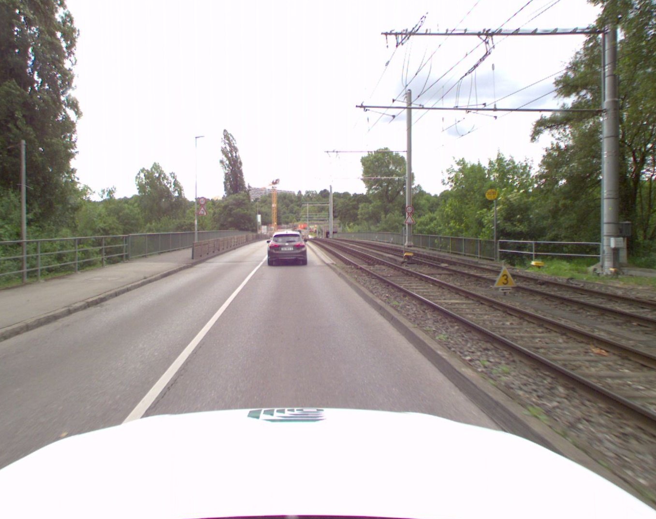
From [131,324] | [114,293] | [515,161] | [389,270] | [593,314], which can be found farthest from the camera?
[515,161]

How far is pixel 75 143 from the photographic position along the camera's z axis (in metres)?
17.6

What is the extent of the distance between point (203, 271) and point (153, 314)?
9.50m

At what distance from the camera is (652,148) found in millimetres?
19388

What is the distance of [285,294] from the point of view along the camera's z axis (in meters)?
11.4

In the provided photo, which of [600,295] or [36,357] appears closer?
[36,357]

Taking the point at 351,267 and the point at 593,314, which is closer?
the point at 593,314

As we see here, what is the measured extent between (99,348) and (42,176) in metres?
15.0

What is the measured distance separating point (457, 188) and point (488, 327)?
73.1ft

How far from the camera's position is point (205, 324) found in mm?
7709

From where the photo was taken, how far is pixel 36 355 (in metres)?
5.95

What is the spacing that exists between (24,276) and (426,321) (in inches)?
534

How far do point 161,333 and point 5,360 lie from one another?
2089mm

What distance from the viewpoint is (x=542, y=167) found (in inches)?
887

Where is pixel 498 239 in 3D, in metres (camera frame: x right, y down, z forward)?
(7.88, -1.01, 23.14)

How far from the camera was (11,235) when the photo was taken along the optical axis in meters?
13.9

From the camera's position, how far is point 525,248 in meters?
21.7

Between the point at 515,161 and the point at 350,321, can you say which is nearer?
the point at 350,321

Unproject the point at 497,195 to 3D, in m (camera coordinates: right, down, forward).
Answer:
(7.59, -2.95, 22.16)

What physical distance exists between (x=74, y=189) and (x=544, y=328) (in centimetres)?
1986

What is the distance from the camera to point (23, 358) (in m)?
5.82

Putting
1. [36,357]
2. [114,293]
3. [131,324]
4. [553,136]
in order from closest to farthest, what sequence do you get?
[36,357]
[131,324]
[114,293]
[553,136]

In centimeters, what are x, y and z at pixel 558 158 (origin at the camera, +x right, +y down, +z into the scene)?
(997, -441, 2156)
